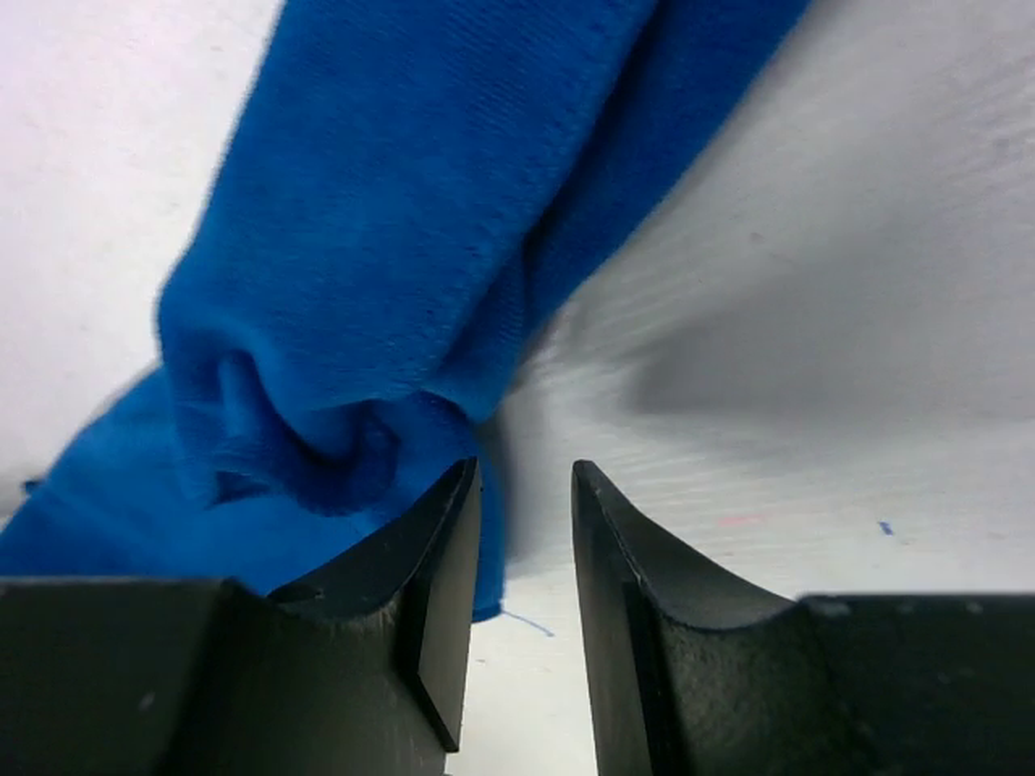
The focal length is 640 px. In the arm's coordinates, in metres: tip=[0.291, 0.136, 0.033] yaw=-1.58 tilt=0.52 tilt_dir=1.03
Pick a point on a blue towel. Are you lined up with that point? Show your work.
Blue towel: at (440, 160)
Spot straight below the gripper: (567, 416)
Offset right in the picture: about -0.009 m
Offset up in the picture: about 0.073 m
Picture right, in the arm's axes = (cos(yaw), sin(yaw)) = (cos(-1.58), sin(-1.58)) = (-0.009, -1.000)
Picture up, in the arm's axes = (-sin(yaw), cos(yaw)) = (1.000, -0.009)
Move = offset right * picture right + offset up * picture up = -0.009 * (-0.009, -1.000) + 0.073 * (1.000, -0.009) = (0.073, 0.008) m
New position = tip + move = (0.291, 0.136) + (0.073, 0.008) = (0.364, 0.144) m
Distance to move = sqrt(0.073^2 + 0.008^2) = 0.073 m
Lined up (within 0.02 m)? 0.073 >= 0.02, so no
